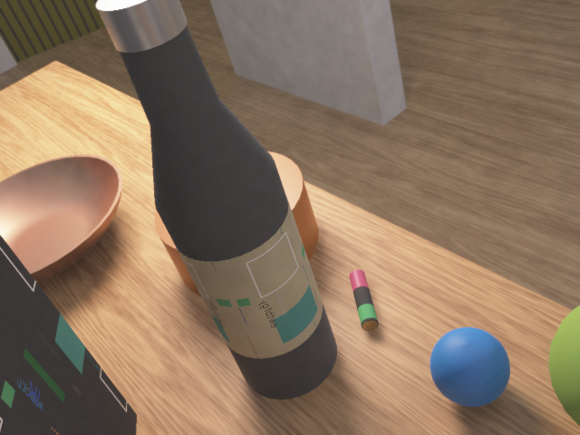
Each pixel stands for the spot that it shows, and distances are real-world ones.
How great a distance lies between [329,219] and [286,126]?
164.0 cm

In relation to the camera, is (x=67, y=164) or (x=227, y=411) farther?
(x=67, y=164)

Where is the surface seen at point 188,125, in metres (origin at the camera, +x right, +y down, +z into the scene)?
(-0.042, -0.038, 0.256)

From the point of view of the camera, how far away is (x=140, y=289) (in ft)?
1.52

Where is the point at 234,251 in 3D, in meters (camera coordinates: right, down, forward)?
(-0.025, 0.015, 0.283)

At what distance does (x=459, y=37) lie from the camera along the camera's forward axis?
222.5 centimetres

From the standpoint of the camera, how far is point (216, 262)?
287 millimetres

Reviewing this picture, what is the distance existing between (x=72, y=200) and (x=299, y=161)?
53.77 inches

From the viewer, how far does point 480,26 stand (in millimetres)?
2245

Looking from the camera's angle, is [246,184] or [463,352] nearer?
[246,184]

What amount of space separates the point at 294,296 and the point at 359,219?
0.508 ft

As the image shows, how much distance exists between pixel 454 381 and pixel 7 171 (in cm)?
53.4

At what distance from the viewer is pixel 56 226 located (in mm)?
548

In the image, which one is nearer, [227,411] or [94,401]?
[94,401]

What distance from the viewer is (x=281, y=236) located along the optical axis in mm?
295

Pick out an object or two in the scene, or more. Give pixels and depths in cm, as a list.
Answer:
- bowl (58, 210): 56.6 cm
- battery (363, 300): 38.5 cm

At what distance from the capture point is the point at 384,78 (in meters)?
1.85

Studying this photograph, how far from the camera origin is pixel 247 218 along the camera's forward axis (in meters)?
0.28
